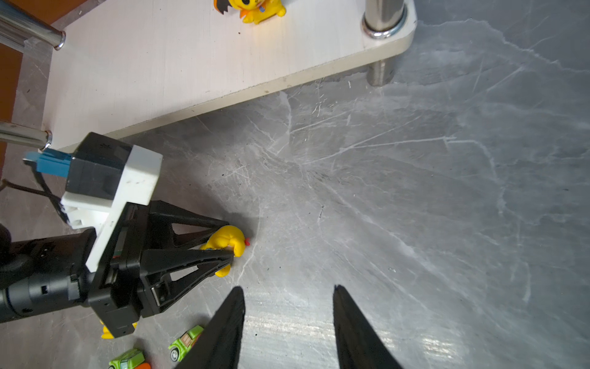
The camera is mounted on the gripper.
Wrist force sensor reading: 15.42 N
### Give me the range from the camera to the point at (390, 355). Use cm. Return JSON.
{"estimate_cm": 5.9}

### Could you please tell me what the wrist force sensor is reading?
The wrist force sensor is reading 15.42 N.

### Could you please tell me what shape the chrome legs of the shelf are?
They are cylindrical, like round tubes.

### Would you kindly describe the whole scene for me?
A black robotic gripper is holding a small yellow object above a grey, marble-patterned surface. A white shelf with chrome supports runs across the top left, with another yellow figure on it. Some small green and orange items lie near the bottom left, and the dark fingertips of another gripper show at the bottom edge.

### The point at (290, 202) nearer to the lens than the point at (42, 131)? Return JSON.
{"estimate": true}

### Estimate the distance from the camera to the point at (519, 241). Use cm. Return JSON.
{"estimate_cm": 15.9}

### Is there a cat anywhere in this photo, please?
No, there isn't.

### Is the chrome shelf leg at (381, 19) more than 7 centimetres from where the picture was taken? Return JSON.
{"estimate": true}

